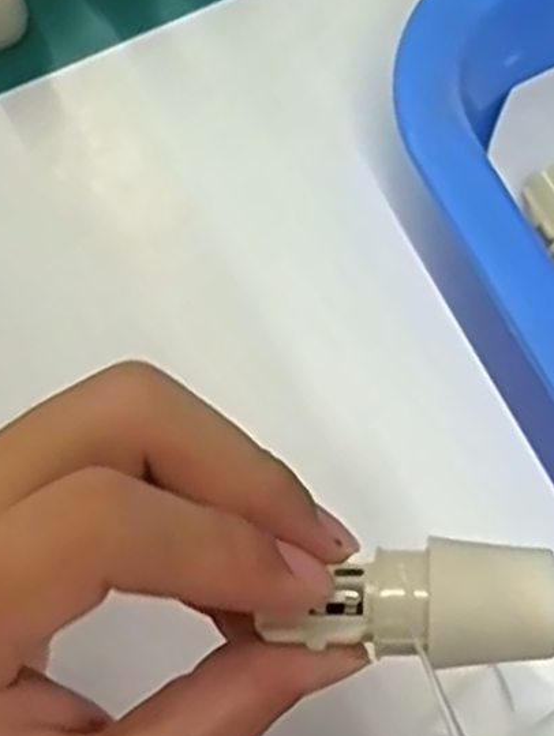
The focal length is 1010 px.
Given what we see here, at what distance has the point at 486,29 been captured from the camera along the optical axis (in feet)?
0.901

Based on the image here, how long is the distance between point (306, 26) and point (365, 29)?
0.017 meters

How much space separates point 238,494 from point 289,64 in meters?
0.171

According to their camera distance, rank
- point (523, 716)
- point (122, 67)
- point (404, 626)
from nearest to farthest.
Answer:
point (404, 626) < point (523, 716) < point (122, 67)

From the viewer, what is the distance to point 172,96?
308 mm

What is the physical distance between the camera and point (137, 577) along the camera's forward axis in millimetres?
151

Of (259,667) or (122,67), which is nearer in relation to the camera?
(259,667)

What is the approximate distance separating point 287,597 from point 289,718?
0.098m

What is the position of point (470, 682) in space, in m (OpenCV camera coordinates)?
(0.049, 0.080, 0.250)

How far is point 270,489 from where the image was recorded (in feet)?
0.570

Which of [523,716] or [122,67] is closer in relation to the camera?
[523,716]

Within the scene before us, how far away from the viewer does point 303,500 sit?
17.8cm

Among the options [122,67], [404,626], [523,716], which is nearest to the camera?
[404,626]

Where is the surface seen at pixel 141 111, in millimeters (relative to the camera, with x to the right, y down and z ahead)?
(-39, -74, 308)

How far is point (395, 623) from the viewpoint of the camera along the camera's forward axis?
0.170 meters

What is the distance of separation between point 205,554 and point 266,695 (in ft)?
0.112

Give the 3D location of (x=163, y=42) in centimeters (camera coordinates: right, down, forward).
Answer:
(-3.3, -9.5, 31.5)

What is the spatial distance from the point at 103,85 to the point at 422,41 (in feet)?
0.323

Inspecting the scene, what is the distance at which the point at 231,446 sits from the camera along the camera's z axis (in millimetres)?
173

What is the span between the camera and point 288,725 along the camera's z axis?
0.248m

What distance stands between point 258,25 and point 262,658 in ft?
0.665

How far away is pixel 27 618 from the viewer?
0.152 meters
